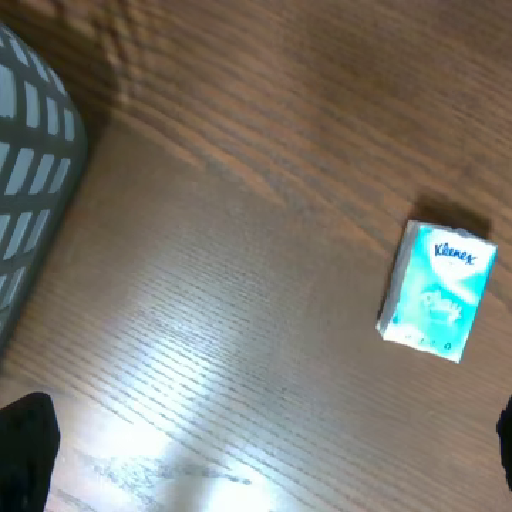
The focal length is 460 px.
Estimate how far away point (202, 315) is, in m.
0.311
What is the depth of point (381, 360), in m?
0.310
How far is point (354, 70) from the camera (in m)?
0.292
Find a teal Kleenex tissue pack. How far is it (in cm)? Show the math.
Location: (445, 258)
Opposite edges: (416, 349), (454, 230)
Size in pixels = sqrt((454 - 416)^2 + (349 - 230)^2) = 125 px
Actual size: about 7.4 cm
Depth = focal length * actual size / size in pixels = 460 * 7.4 / 125 = 27.2 cm
